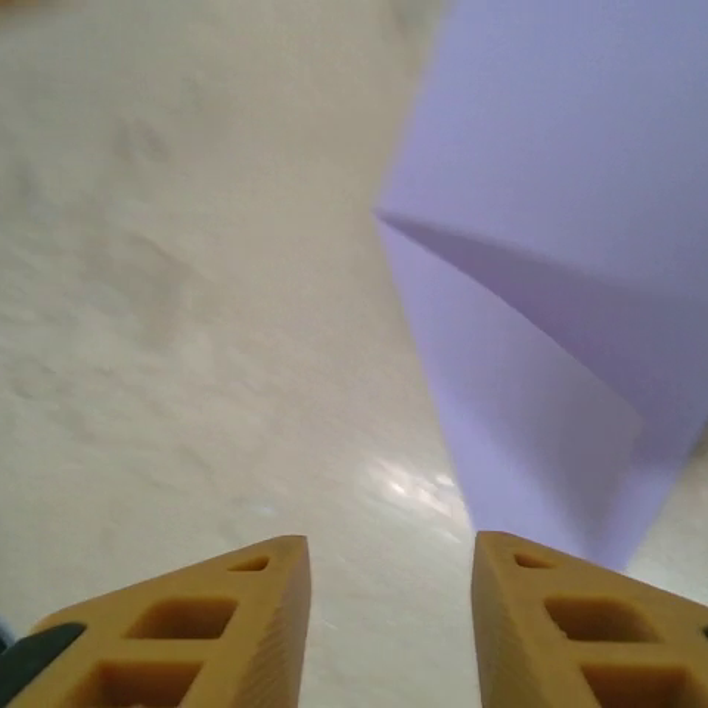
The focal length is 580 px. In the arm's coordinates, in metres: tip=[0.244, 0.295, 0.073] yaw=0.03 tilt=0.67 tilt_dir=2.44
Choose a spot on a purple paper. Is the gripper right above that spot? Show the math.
Purple paper: pixel (617, 177)
Where the gripper would land: (522, 473)
Gap right in the picture: about 0.022 m
Gap up in the picture: about 0.071 m
Picture right, in the arm's axes = (cos(yaw), sin(yaw)) = (cos(0.03), sin(0.03)) = (1.000, 0.030)
Picture up, in the arm's axes = (-sin(yaw), cos(yaw)) = (-0.030, 1.000)
Move = gap right * picture right + gap up * picture up = 0.022 * (1.000, 0.030) + 0.071 * (-0.030, 1.000) = (0.020, 0.072) m
Goal = tip + move = (0.244, 0.295) + (0.020, 0.072) = (0.264, 0.367) m
Distance to move = sqrt(0.020^2 + 0.072^2) = 0.075 m
Lined up (within 0.02 m)? 0.075 >= 0.02, so no
